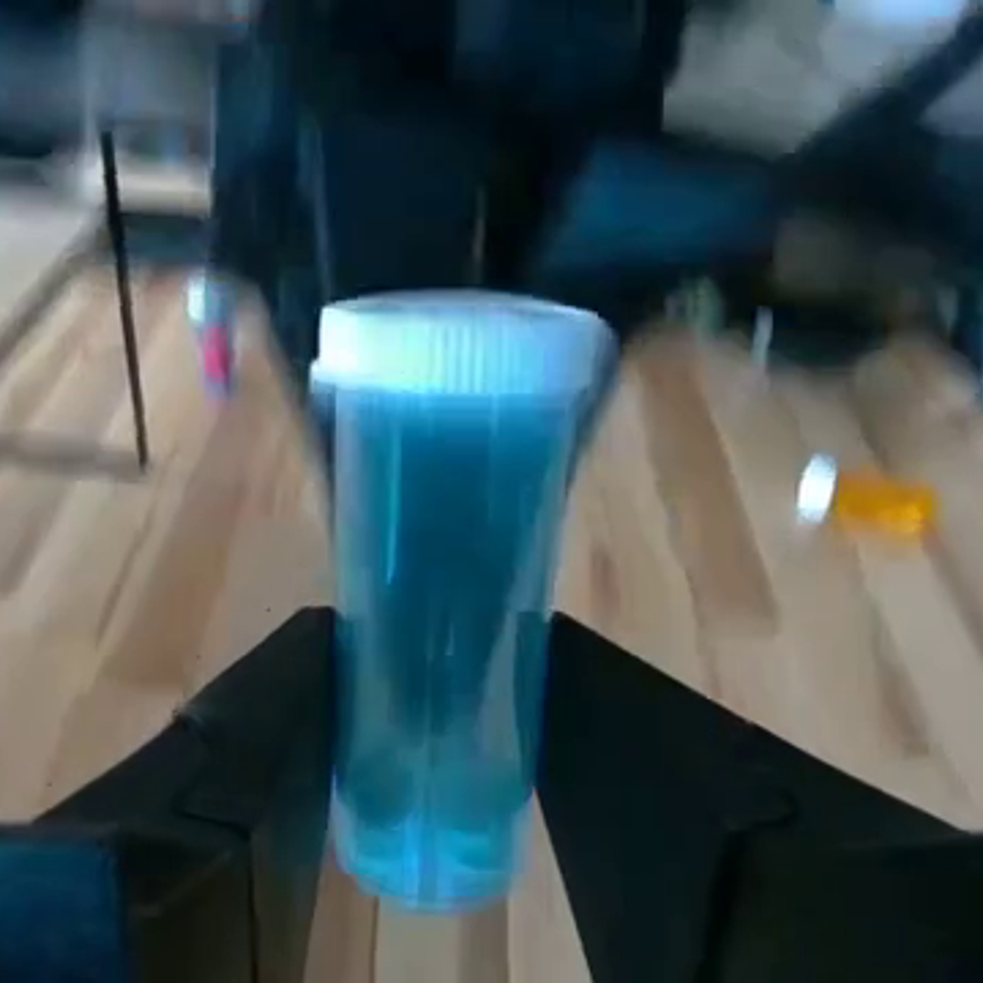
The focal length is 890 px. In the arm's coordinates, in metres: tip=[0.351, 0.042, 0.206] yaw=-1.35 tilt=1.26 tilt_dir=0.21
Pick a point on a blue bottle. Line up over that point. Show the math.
Blue bottle: at (438, 591)
Going straight down, the gripper lands at: (445, 652)
Gap right in the image ≈ -0.002 m
Gap up in the image ≈ -0.010 m (as if seen from straight overhead; perspective puts the point's pixel above the landing spot)
Image right, in the arm's axes = (cos(yaw), sin(yaw)) = (cos(-1.35), sin(-1.35)) = (0.219, -0.976)
Image up, in the arm's axes = (-sin(yaw), cos(yaw)) = (0.976, 0.219)
Move = gap right × image right + gap up × image up = -0.002 × (0.219, -0.976) + (-0.010) × (0.976, 0.219) = (-0.010, 0.000) m
Goal = tip + move = (0.351, 0.042) + (-0.010, 0.000) = (0.341, 0.042) m
Length of the move = √((-0.010)² + 0.000²) = 0.010 m
Lined up before the move (within 0.02 m)? 0.010 < 0.02, so yes
